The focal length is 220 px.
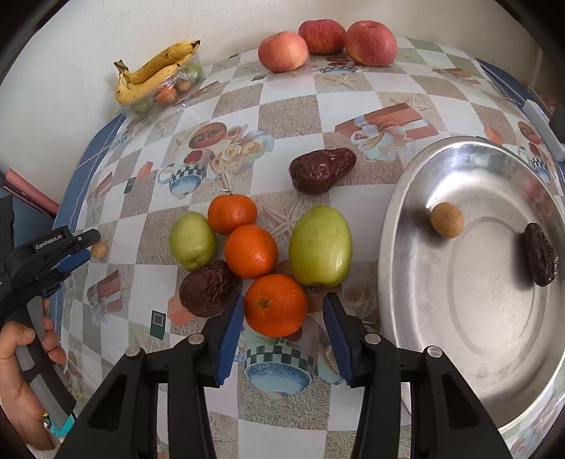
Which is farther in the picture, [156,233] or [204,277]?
[156,233]

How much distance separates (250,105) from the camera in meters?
0.223

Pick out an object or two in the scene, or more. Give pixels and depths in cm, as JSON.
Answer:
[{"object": "steel bowl", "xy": [405, 197], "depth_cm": 11.6}]

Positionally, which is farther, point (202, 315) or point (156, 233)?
point (156, 233)

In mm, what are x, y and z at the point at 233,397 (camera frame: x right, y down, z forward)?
(-36, 115, 129)

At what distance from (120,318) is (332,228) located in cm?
23.3

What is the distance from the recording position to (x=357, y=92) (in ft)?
0.615

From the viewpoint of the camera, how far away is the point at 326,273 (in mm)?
117

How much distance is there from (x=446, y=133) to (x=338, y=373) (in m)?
0.234

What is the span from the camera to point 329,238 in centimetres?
11.7

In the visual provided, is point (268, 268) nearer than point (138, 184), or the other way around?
point (268, 268)

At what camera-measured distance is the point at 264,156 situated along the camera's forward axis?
0.193m

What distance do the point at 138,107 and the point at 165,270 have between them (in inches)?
14.55

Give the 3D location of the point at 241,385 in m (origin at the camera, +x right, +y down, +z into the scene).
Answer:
(-0.029, 0.104, 0.131)

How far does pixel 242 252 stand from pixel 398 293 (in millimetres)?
98

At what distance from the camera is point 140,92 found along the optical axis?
265mm

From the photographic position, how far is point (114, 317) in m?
0.182

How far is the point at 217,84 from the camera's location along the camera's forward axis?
282 millimetres
